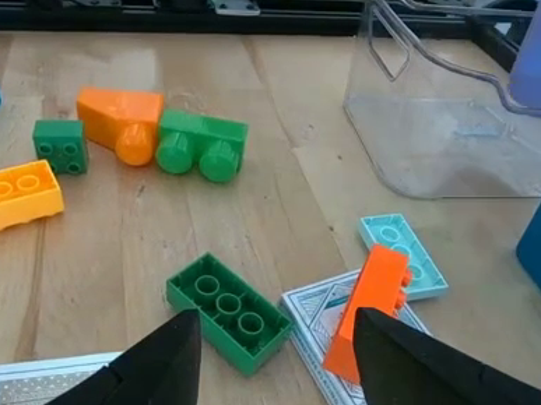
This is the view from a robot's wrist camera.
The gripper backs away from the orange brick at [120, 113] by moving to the right.
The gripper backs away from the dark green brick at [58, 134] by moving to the right.
